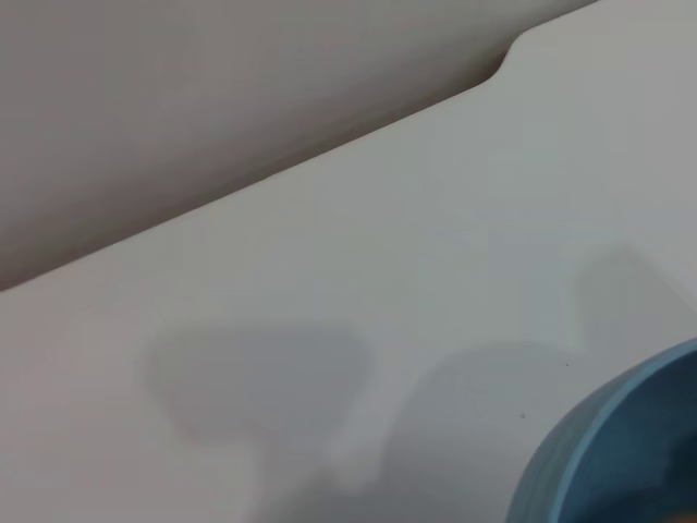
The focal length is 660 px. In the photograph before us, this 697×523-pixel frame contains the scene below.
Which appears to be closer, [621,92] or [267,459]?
[267,459]

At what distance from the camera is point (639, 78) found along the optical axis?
17.04 inches

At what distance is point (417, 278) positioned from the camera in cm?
34.3

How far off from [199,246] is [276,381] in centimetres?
8.7

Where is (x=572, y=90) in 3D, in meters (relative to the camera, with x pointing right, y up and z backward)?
(0.146, 0.110, -0.424)

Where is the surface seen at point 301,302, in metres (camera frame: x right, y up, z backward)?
(-0.020, -0.019, -0.332)

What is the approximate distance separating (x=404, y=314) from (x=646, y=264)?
0.442 feet

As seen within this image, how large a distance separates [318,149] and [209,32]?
0.138m

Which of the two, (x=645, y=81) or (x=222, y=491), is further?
(x=645, y=81)

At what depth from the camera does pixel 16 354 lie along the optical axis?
1.019 ft

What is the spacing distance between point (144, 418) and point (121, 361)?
0.031 meters

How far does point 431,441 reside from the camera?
0.297 meters

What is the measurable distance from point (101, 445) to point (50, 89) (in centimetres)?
15.6

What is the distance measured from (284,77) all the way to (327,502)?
0.221 m

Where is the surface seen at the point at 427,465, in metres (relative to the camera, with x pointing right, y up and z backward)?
(0.038, -0.088, -0.291)

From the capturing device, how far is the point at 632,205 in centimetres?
37.6

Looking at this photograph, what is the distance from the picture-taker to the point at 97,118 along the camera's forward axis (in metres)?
0.318

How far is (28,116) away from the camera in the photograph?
29.7 cm

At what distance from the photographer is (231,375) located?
1.016 ft

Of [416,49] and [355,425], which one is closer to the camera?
[355,425]

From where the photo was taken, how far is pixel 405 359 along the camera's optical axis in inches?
12.54
